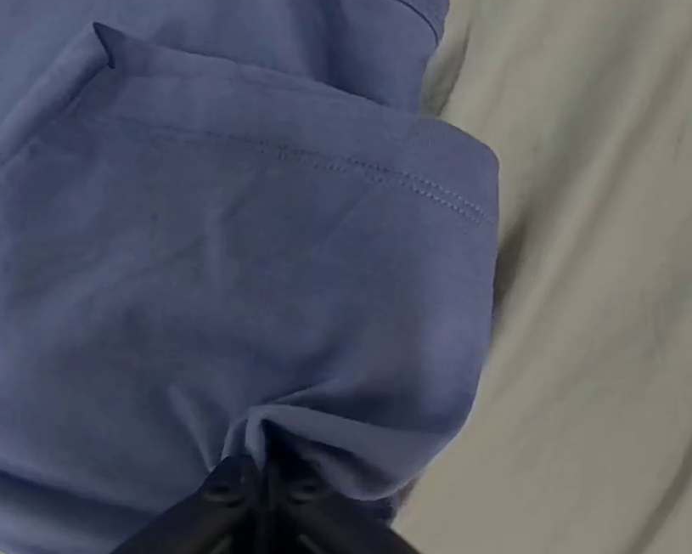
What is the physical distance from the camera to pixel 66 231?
129 mm

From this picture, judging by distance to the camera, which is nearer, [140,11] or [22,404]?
[22,404]

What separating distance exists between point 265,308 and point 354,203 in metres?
0.04

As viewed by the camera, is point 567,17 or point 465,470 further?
point 567,17

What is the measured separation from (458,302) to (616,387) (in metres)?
0.06

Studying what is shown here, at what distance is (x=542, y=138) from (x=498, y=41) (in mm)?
40

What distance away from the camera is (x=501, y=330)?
0.13m

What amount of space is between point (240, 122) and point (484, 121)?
75mm

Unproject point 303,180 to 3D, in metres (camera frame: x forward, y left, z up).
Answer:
(0.131, 0.011, 0.027)

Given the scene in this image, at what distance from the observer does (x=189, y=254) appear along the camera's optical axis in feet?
0.42

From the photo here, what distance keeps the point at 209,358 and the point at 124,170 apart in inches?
2.54

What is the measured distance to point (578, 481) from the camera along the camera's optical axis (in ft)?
0.40

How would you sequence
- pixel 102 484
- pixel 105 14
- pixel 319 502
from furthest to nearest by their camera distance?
pixel 105 14, pixel 102 484, pixel 319 502

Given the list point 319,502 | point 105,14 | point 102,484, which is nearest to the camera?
point 319,502

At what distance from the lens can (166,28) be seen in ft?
0.49

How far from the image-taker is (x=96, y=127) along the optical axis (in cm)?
13.8

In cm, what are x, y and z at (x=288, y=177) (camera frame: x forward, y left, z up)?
(13.2, 1.6, 2.8)

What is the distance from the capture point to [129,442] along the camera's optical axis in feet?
0.39

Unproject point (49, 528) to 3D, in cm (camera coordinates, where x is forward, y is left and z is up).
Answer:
(11.7, 8.8, -8.0)

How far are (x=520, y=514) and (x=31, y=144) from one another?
0.19 m

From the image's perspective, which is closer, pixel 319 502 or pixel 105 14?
pixel 319 502

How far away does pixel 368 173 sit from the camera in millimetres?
128

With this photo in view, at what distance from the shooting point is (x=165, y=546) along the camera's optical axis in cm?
6.9
